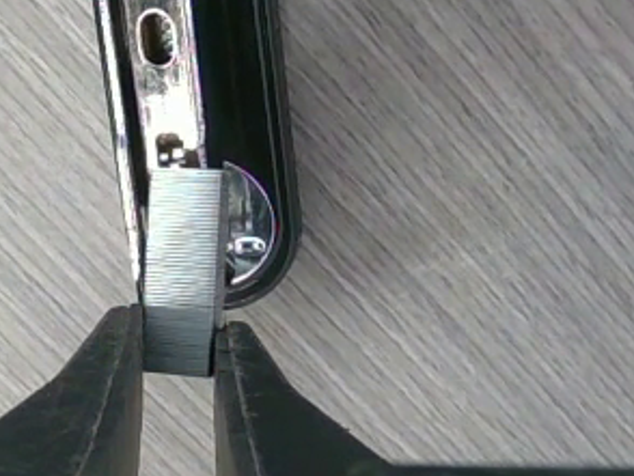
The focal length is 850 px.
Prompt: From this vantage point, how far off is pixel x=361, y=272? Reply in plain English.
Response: 0.182 m, roughly.

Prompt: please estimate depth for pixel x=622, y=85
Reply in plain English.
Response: Depth: 0.165 m.

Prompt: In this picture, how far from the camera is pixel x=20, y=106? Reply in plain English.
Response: Maybe 0.173 m.

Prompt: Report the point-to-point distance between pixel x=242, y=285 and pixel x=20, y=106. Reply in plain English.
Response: I get 0.061 m.

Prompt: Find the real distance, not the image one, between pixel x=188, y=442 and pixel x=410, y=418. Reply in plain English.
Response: About 0.053 m apart.

